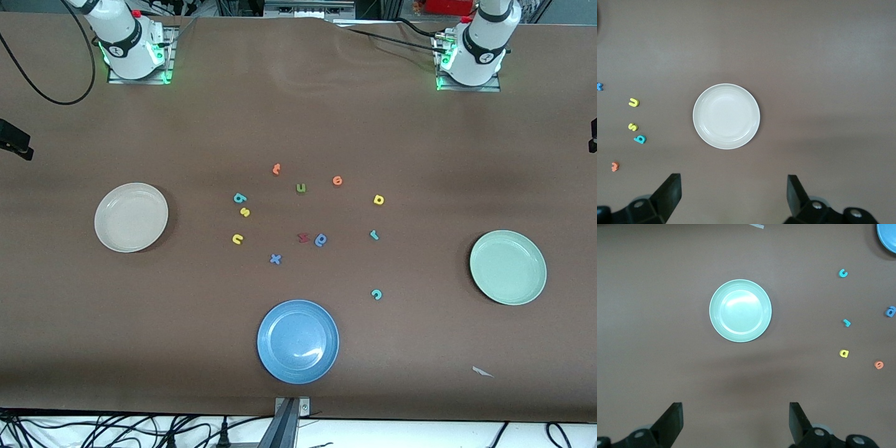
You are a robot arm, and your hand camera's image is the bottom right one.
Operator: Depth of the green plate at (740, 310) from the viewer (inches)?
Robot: Somewhere near 23.0 in.
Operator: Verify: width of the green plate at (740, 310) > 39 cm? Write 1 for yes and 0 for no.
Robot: 0
